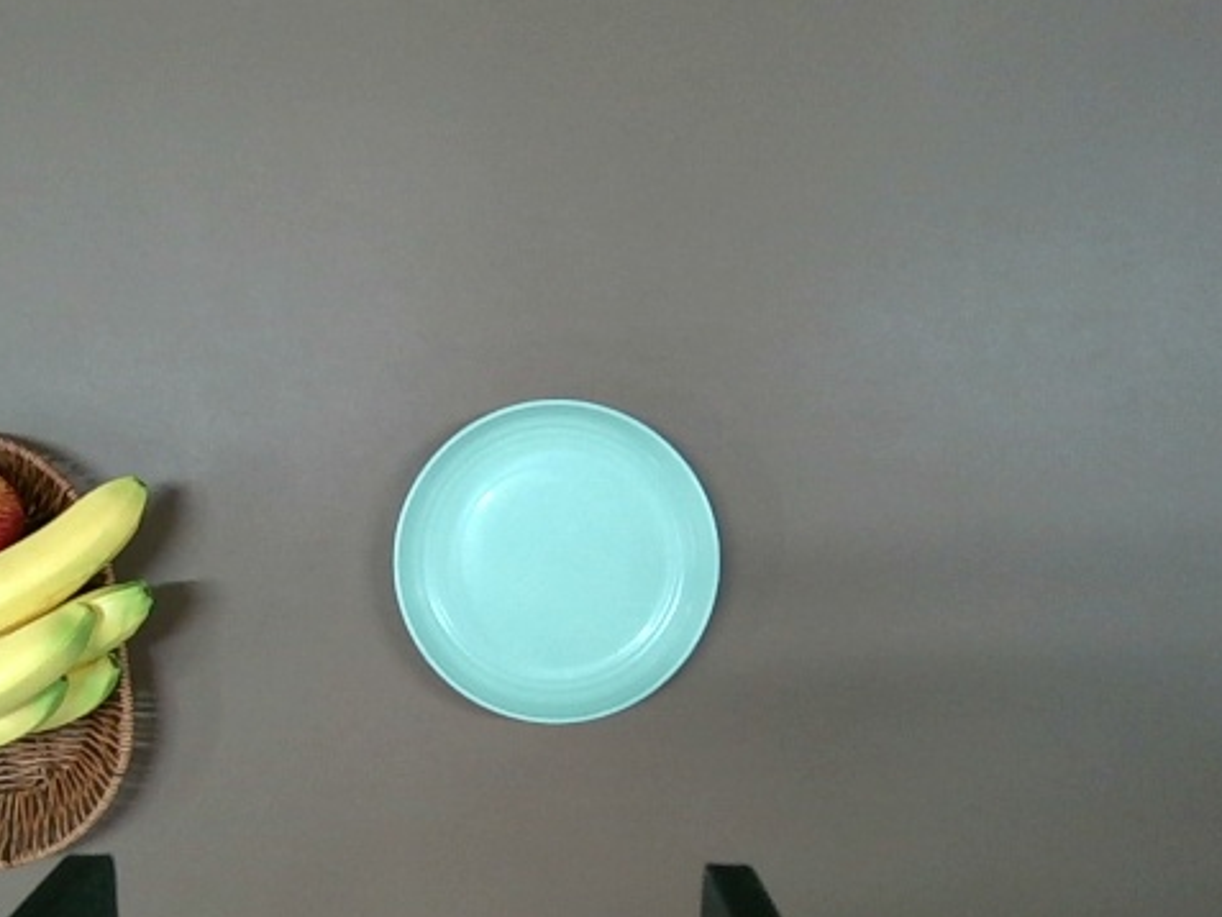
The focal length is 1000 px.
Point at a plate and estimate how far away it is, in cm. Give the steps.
Location: (554, 546)
Edge pixels: (395, 562), (718, 562)
Apparent size = 718 - 395 = 323 px
Real size ≈ 19.7 cm
Depth = focal length × real size / apparent size = 1000 × 19.7 / 323 = 61.0 cm
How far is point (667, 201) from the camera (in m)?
0.607
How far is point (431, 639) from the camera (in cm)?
61.8
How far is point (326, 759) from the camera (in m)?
0.646
